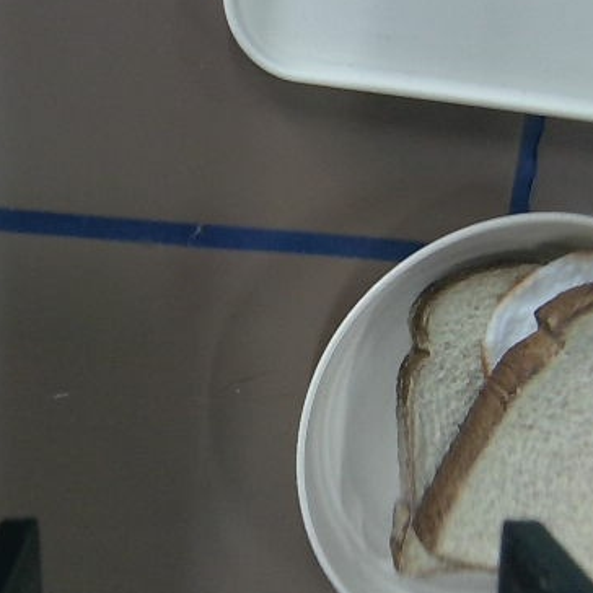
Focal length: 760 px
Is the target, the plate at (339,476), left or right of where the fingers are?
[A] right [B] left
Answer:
[A]
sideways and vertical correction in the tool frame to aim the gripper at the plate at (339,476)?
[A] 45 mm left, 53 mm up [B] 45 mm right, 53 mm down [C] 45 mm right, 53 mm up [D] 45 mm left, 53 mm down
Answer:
[B]
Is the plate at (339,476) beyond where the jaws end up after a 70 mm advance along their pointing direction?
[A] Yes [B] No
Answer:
[A]
